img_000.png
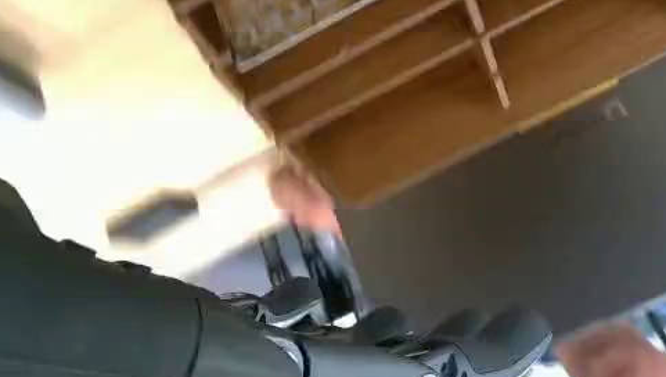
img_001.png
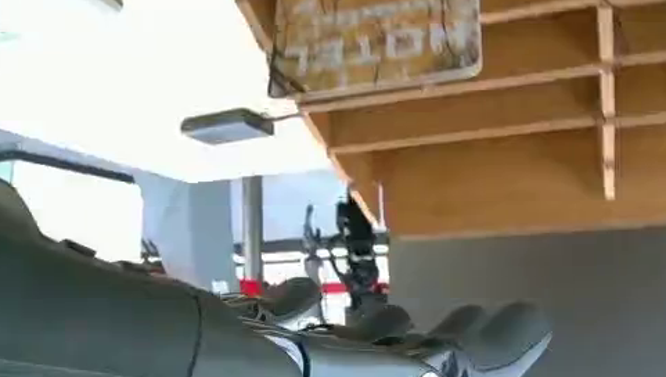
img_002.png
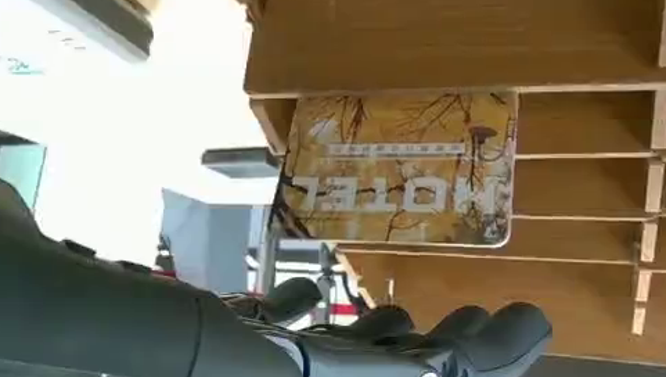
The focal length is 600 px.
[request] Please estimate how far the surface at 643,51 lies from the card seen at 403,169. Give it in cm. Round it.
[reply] approximately 6 cm
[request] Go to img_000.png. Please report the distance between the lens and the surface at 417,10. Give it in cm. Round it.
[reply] approximately 24 cm
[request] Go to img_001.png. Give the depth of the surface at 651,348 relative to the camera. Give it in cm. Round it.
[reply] approximately 30 cm
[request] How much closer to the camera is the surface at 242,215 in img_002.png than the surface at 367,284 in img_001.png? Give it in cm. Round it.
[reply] 62 cm
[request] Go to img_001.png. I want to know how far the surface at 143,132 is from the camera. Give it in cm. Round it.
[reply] approximately 60 cm
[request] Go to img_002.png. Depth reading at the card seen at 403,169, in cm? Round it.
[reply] approximately 13 cm
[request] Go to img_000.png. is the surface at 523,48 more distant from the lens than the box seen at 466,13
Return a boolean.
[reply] true
